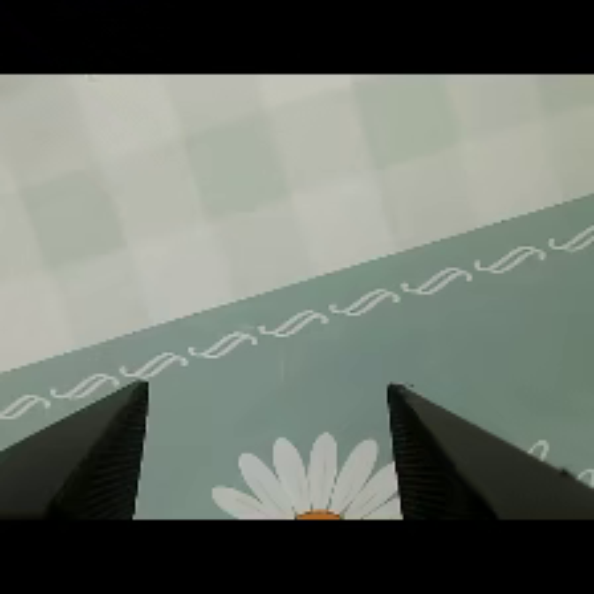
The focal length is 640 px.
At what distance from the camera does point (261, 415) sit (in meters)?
0.304

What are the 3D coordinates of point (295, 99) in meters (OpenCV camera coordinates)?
(0.008, -0.090, 0.277)

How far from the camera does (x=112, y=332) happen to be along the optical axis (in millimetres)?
297

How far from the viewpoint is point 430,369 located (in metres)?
0.300

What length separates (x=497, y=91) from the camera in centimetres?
27.6

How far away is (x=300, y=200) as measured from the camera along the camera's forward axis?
0.935 feet

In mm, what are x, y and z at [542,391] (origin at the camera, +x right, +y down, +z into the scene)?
(126, 40, 302)

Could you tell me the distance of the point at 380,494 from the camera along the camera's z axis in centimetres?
31.2

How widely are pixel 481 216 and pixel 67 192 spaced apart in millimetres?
186

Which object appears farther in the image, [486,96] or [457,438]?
[486,96]

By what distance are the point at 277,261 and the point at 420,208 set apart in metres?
0.069

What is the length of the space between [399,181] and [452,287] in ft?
0.179

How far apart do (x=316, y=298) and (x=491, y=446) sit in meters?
0.205

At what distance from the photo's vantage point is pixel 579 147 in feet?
0.920

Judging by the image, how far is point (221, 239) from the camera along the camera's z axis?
0.947ft

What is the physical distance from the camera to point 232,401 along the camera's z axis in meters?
0.303

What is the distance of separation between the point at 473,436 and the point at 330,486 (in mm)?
227

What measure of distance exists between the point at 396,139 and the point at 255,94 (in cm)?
6.4

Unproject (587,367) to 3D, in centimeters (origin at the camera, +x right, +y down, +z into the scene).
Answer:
(14.6, 2.8, 30.0)

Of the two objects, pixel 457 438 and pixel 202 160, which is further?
pixel 202 160

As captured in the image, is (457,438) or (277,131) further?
(277,131)
